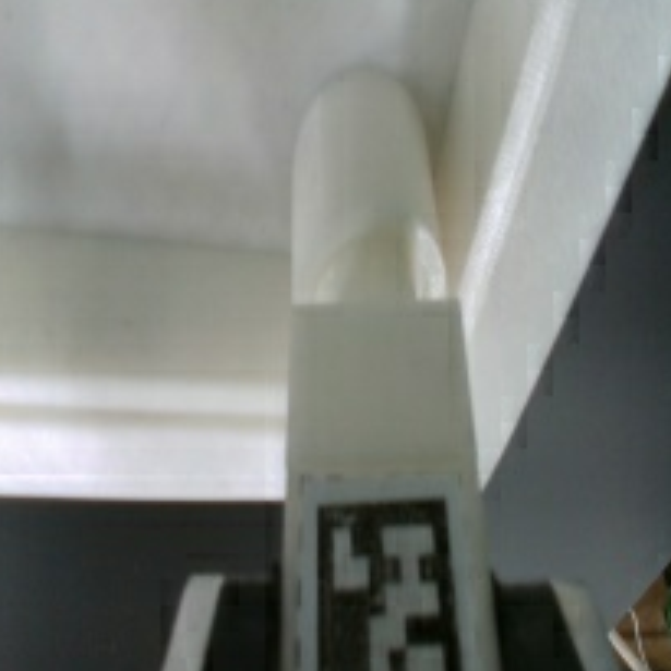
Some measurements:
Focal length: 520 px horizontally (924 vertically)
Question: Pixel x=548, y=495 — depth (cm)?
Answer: 21.7

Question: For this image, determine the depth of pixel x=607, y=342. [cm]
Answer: 17.0

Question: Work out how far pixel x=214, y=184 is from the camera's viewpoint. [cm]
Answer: 12.7

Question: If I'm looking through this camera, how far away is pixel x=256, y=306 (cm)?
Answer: 13.2

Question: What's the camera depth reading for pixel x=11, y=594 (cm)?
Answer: 22.3

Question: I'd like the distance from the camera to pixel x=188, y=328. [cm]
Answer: 12.6

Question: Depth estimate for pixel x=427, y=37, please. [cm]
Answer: 11.3

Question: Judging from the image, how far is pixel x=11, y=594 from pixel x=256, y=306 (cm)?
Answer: 16.3

